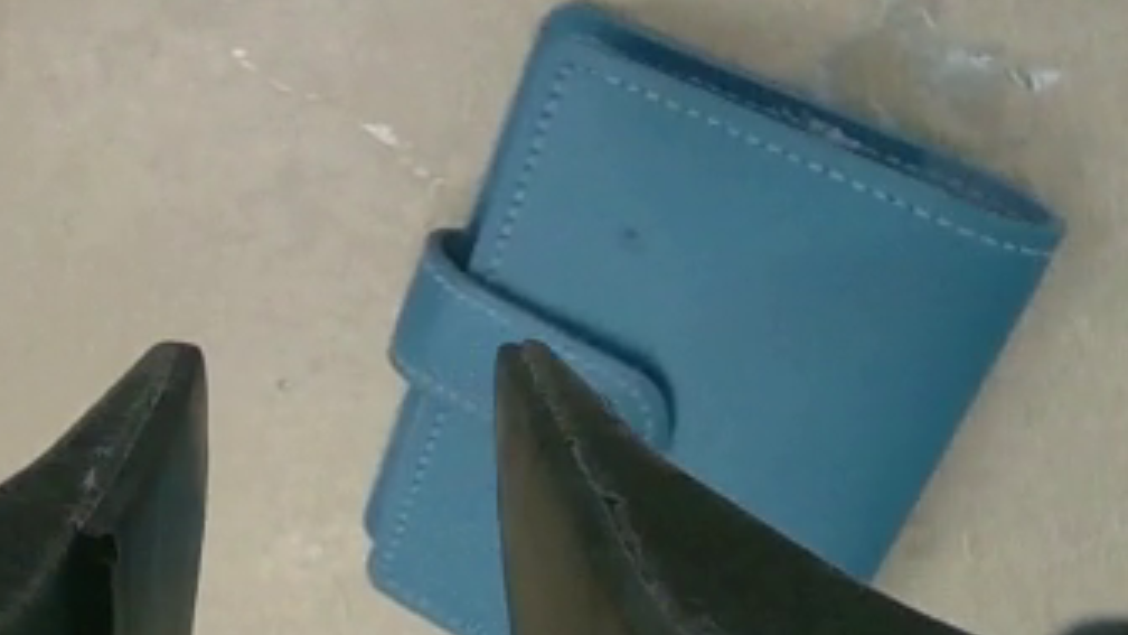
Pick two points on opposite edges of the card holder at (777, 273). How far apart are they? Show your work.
True span ≈ 8.0 cm
Opposite edges: (429, 248), (912, 504)
Apparent span = √((912 - 429)² + (504 - 248)²) = 547 px
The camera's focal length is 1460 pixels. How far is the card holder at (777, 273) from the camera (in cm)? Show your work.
Distance from the camera = focal length × true span / apparent span = 1460 × 8.0 / 547 = 21.4 cm
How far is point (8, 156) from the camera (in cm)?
27.4
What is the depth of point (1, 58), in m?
0.268
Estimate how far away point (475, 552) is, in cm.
23.8
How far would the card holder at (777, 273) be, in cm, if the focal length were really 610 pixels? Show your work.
Distance from the camera = focal length × true span / apparent span = 610 × 8.0 / 547 = 8.9 cm
